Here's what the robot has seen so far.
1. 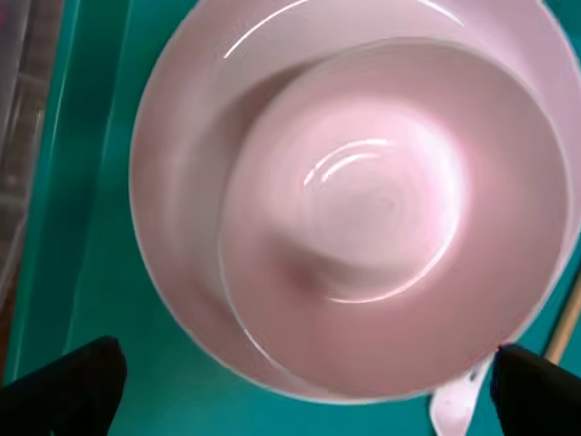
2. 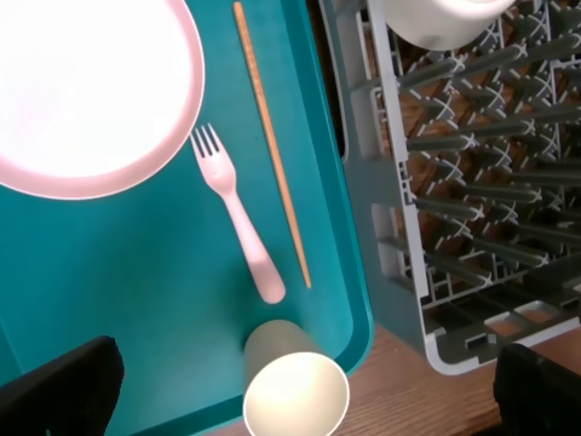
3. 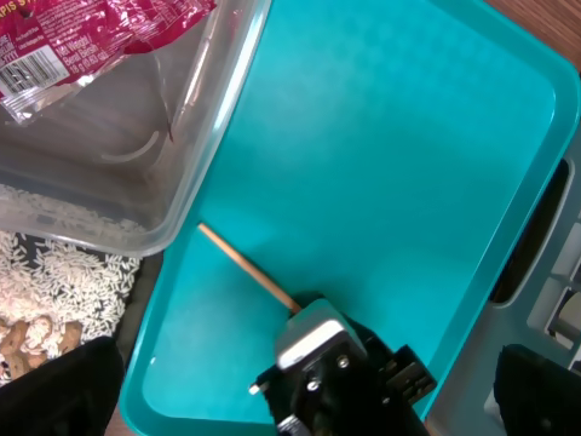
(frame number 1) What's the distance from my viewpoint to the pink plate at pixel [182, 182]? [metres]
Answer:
0.156 m
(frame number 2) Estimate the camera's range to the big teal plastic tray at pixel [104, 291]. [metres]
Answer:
0.317 m
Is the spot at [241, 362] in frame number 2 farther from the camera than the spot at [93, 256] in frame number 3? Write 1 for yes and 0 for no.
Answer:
1
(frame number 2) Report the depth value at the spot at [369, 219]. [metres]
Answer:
0.309 m
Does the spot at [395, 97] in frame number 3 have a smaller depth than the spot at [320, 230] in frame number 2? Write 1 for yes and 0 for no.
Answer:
1
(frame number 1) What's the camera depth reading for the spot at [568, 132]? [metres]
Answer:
0.158 m
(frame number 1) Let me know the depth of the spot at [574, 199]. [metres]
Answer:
0.164 m
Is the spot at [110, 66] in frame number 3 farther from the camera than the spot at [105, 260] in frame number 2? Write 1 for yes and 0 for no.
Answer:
0
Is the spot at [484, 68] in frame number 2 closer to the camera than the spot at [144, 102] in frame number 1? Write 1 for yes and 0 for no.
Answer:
0
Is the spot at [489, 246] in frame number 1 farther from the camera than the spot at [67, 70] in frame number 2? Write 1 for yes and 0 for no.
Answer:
0
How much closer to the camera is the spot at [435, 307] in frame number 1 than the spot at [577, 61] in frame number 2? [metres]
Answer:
0.192 m
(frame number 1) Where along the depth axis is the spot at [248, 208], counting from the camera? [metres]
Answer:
0.158 m
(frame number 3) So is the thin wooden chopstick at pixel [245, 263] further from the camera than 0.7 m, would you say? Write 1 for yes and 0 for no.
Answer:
0
